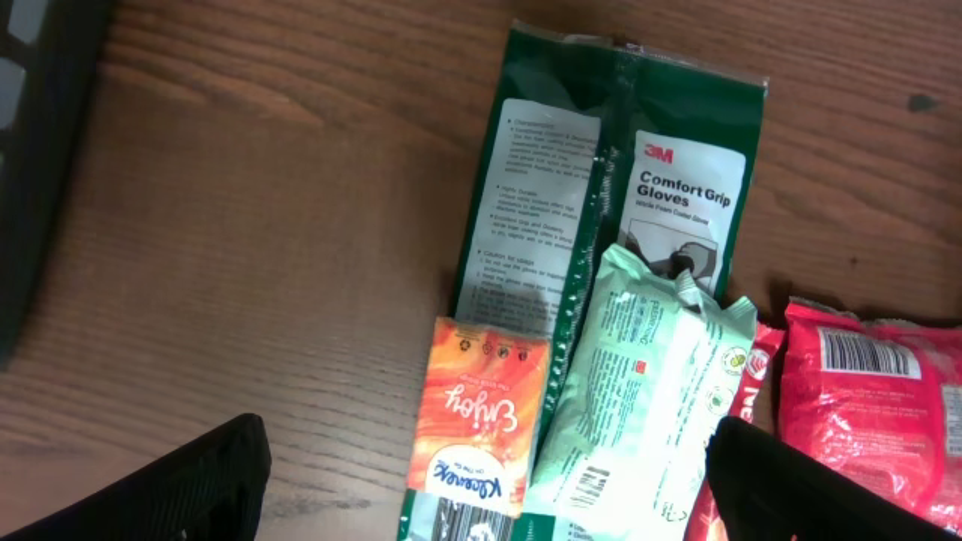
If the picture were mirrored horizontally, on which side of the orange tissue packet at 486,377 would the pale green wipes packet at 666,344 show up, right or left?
left

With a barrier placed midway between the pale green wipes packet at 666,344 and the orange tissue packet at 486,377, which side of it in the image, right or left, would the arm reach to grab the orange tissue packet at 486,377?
left

